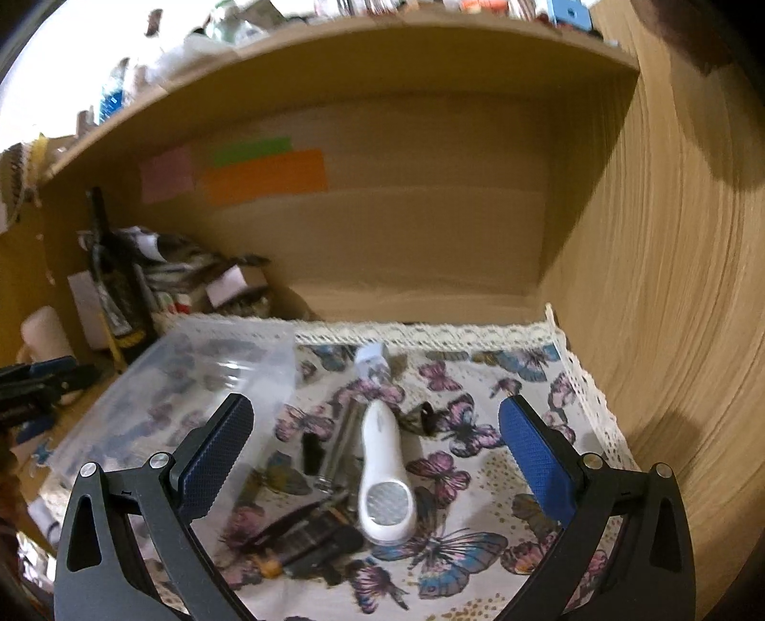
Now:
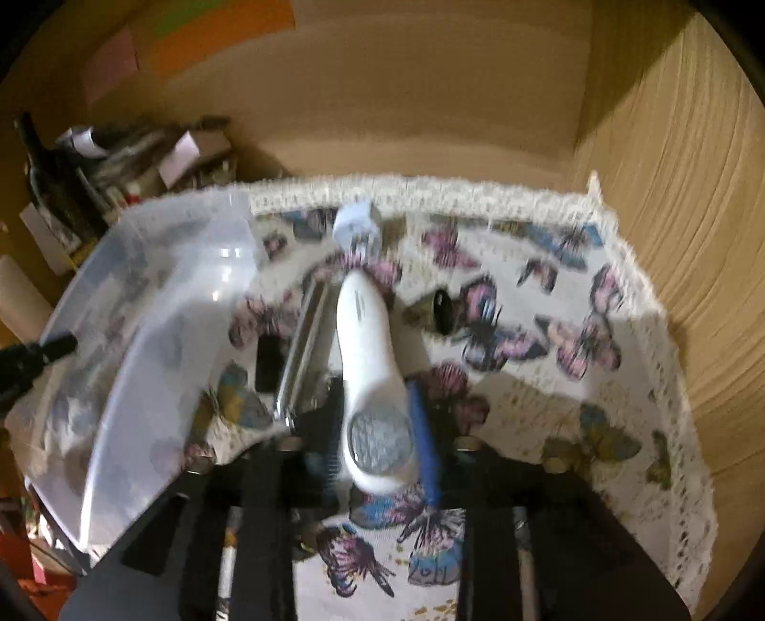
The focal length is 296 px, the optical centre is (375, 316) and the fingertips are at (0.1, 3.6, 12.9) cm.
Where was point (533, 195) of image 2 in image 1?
[503, 329]
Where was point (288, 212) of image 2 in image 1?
[317, 346]
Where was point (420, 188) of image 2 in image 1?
[417, 332]
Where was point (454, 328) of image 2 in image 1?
[443, 430]
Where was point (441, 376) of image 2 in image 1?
[435, 460]
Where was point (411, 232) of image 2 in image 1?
[411, 366]
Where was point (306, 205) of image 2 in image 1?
[331, 342]
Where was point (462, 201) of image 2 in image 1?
[449, 340]
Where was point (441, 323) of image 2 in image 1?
[426, 428]
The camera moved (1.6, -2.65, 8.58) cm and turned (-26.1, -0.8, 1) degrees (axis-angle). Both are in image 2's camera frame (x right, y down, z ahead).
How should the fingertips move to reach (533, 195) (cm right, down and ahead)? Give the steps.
Match in image 1: (503, 329)
Lens distortion: too large to triangulate
Depth by eye ~ 24.8 cm
Right of the camera ~ 15.9 cm
Down from the camera ~ -12.3 cm
Offset = (right, down, depth) - fingertips = (15.9, -12.3, 24.8) - (0.1, 3.6, 12.9) = (15.8, -15.9, 11.9) cm
Between the fingers? no
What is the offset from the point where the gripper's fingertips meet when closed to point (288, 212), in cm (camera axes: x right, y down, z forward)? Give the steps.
Match in image 1: (317, 346)
Lens distortion: too large to triangulate
Depth by eye ~ 27.6 cm
Right of the camera ~ -8.8 cm
Down from the camera ~ -10.6 cm
Offset = (right, down, depth) - fingertips = (-8.8, -10.6, 27.6) - (0.1, 3.6, 12.9) = (-8.9, -14.2, 14.7) cm
Between the fingers? no
